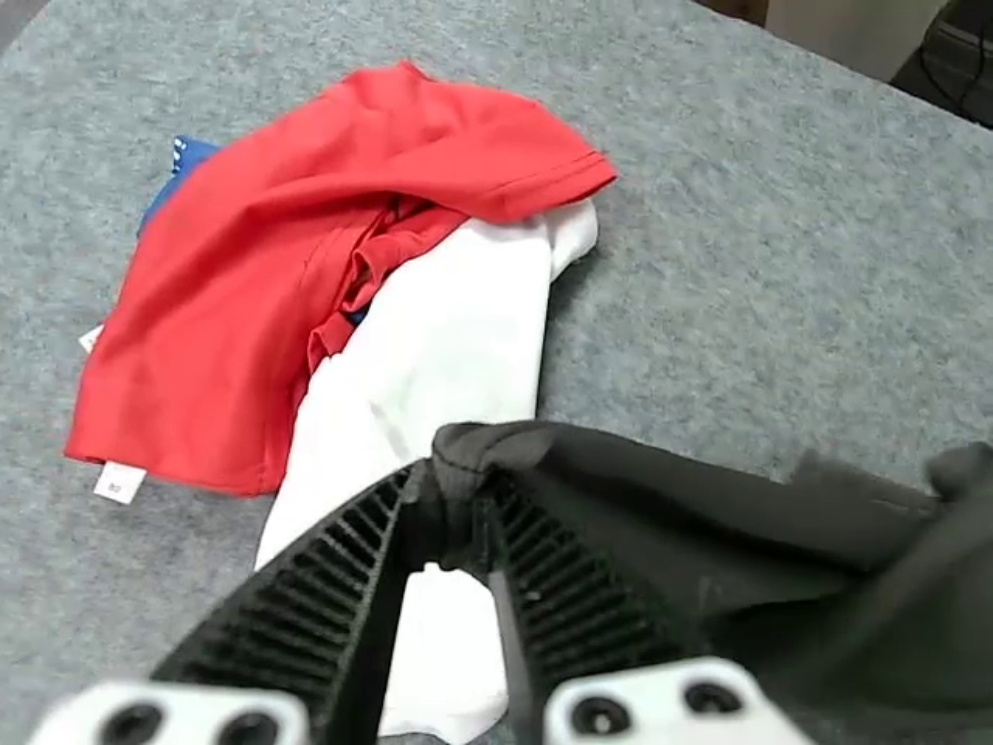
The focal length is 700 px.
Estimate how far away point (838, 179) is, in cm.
39.3
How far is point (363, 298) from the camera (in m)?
0.334
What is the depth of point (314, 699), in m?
0.078
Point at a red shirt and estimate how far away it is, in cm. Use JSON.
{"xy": [281, 236], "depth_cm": 33.7}
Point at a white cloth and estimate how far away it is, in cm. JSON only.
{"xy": [442, 349], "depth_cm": 32.9}
